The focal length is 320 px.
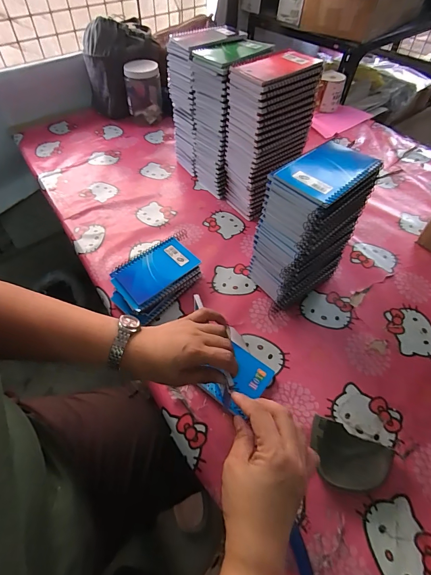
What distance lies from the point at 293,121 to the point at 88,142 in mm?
610

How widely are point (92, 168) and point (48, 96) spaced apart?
353 millimetres

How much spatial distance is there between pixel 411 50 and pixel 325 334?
168.0 cm

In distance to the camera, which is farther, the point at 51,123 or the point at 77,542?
the point at 51,123

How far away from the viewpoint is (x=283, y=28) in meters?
0.98

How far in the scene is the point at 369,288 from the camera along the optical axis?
582mm

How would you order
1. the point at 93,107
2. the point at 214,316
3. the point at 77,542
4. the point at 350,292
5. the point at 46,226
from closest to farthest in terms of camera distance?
the point at 77,542 < the point at 214,316 < the point at 350,292 < the point at 93,107 < the point at 46,226

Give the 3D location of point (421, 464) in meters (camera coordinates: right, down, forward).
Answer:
(0.246, 0.208, 0.438)

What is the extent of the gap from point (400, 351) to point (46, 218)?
1.08m

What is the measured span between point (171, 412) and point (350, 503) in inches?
9.08

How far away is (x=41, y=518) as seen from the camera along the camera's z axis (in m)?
0.29

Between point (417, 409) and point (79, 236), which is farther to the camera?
point (79, 236)

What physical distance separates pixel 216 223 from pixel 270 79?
29.1 centimetres

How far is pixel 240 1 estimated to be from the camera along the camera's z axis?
111.0cm

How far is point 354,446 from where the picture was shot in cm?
43.3

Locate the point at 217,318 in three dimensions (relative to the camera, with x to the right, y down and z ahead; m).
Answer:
(0.000, 0.037, 0.435)

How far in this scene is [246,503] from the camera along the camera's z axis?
29.4 cm

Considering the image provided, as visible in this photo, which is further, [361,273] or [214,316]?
[361,273]

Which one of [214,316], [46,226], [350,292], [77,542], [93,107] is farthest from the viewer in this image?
[46,226]

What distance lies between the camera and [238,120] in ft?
1.78

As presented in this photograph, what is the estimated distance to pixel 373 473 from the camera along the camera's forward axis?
0.41m

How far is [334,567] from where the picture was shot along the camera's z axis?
0.38 metres

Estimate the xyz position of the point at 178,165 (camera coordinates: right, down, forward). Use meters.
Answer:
(-0.099, -0.324, 0.792)
